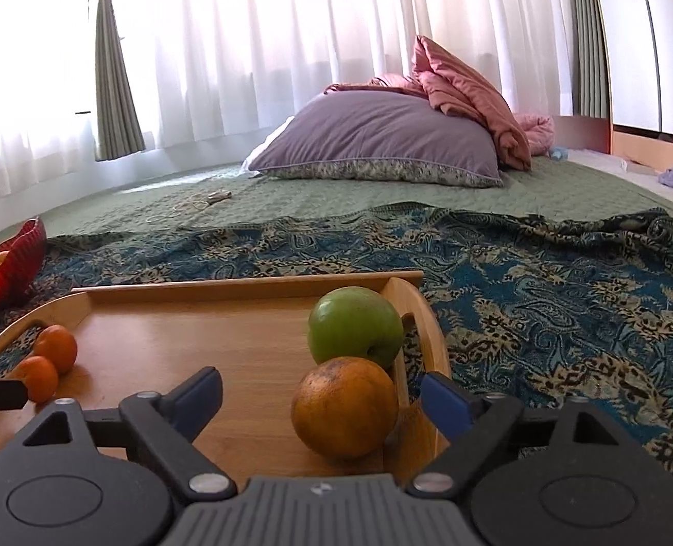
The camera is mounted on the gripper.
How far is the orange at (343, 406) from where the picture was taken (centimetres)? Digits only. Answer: 15.7
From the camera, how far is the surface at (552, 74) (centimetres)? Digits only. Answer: 133.7
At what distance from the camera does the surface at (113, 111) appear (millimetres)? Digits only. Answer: 1431
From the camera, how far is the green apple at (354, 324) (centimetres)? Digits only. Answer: 21.0
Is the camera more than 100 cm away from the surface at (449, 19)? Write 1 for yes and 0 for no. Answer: 1
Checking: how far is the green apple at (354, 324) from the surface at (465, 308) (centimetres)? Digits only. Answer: 14.1
